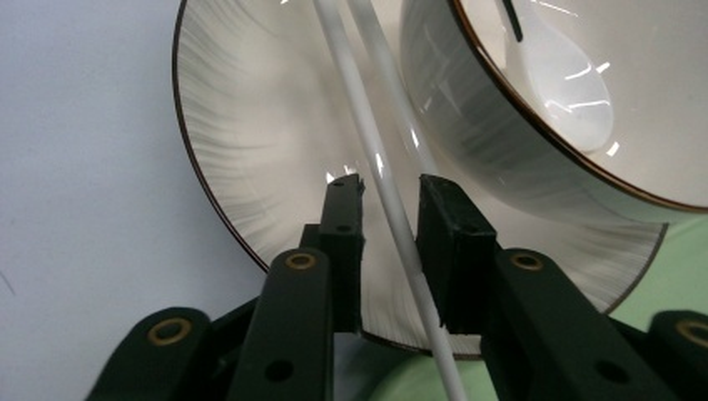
Would you say the spot at (650, 152) sits under 5 cm away from the camera?
no
What's the camera depth reading for the spot at (600, 206)? Answer in centimeters. Reply in plain English.
The camera depth at the spot at (600, 206) is 8.1 cm.
Can you tell how far the spot at (690, 246) is from the camera? Answer in centimeters. Reply in plain English.
The z-distance from the camera to the spot at (690, 246) is 16.5 cm.
What's the camera depth reading for the spot at (601, 91)? Answer in centimeters. Reply in plain English.
The range from the camera to the spot at (601, 91) is 13.6 cm.
Need the closer of the spot at (49, 91) and the spot at (475, 40) to the camera. Reply in plain English.
In the comparison between the spot at (49, 91) and the spot at (475, 40), the closer to the camera is the spot at (475, 40).
I want to know how far the spot at (411, 172) is from the camera. Answer in centimeters. Reply in plain English.
In camera coordinates, the spot at (411, 172) has a depth of 12.9 cm.
distance from the spot at (650, 152) to the spot at (411, 172)? Answer in centimeters. Reply in plain English.
The distance separating the spot at (650, 152) and the spot at (411, 172) is roughly 8.0 cm.
